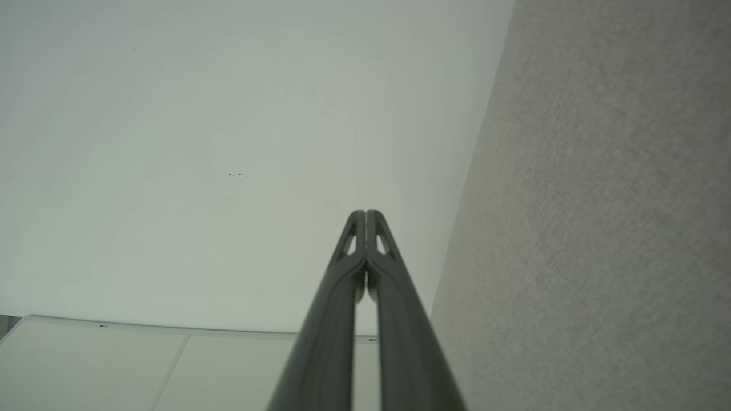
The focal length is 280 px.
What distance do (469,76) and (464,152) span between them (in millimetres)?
144

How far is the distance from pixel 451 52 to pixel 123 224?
0.869 m

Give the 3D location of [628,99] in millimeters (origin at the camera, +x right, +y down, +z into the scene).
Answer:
(135, -53, 137)

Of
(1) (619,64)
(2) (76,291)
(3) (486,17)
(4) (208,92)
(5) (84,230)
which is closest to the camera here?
(1) (619,64)

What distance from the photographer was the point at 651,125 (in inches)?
4.92

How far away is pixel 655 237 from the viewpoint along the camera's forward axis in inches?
4.85

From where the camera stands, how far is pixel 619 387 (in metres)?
0.140

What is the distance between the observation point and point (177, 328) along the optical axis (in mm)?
885

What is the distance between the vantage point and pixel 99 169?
620 millimetres

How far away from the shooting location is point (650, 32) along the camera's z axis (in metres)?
0.125

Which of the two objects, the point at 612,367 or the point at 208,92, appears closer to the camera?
the point at 612,367

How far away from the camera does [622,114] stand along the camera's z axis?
0.140 meters

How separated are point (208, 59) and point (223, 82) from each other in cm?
4.5

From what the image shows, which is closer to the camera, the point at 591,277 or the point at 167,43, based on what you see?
the point at 591,277

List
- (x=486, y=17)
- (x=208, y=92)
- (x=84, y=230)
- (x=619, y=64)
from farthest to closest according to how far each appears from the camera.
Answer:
(x=84, y=230), (x=208, y=92), (x=486, y=17), (x=619, y=64)

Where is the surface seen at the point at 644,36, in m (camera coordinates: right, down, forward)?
(0.137, -0.081, 0.128)

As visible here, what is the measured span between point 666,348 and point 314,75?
570 mm

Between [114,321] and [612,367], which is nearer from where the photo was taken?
[612,367]

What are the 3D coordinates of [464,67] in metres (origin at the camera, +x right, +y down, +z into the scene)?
(0.183, -0.249, 0.511)

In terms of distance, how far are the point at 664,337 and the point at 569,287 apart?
57 millimetres

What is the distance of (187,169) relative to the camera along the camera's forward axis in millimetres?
642

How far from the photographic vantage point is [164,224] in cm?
70.8

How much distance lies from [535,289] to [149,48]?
2.289 feet
